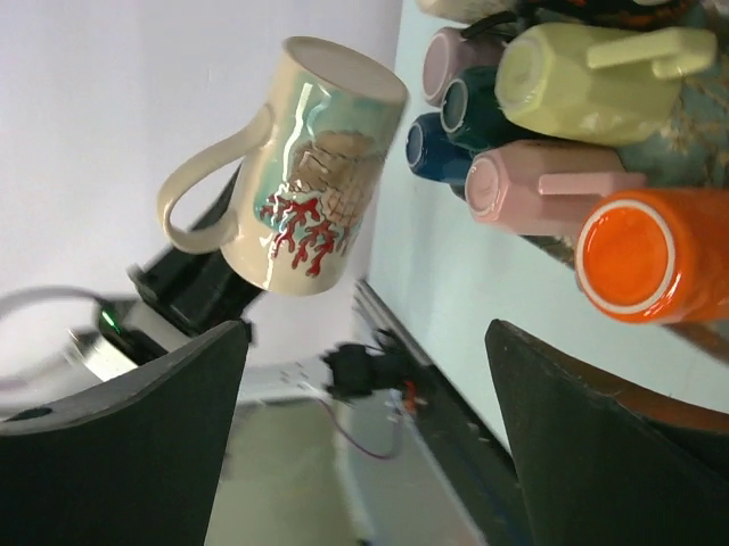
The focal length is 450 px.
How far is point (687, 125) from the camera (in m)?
0.315
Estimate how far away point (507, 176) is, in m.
0.340
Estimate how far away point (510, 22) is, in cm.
44.5
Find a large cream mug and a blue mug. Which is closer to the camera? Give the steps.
Large cream mug: at (314, 147), depth ≈ 23.5 cm
Blue mug: at (436, 159), depth ≈ 46.8 cm
Depths: 23.5 < 46.8
Closer to the camera: large cream mug
